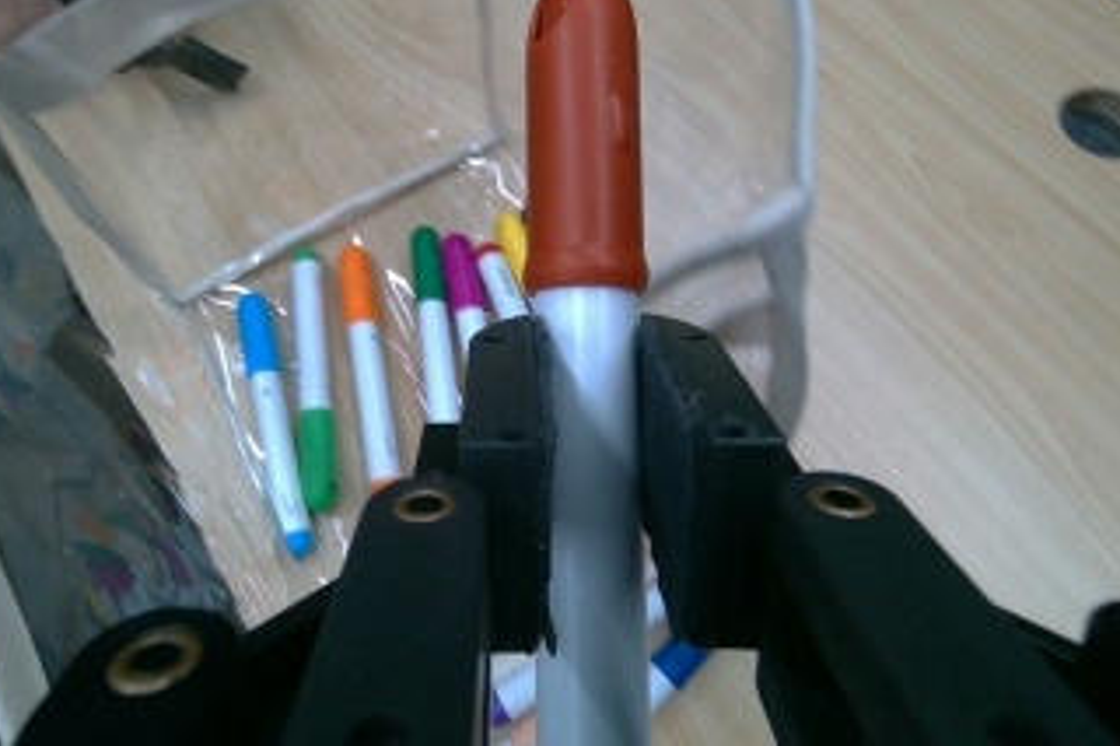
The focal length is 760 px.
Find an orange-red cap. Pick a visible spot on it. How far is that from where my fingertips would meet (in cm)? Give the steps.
Where the fingertips would meet: pixel (583, 370), depth: about 11.2 cm
Orange-red cap: pixel (582, 159), depth: about 12.6 cm
Ahead = object depth - fingertip depth = 12.6 - 11.2 = 1.4 cm
Right of the fingertips: about 0.1 cm
Down from the fingertips: about -3.4 cm
Distance = sqrt(ahead^2 + right^2 + down^2) = sqrt(1.4^2 + 0.1^2 + (-3.4)^2) = 3.7 cm
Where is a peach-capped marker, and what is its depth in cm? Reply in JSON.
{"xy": [358, 278], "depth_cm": 38.5}
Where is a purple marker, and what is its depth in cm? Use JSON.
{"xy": [467, 285], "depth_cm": 37.8}
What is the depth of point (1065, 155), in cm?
41.5
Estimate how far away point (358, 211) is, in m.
0.41
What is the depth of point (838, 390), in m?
0.36
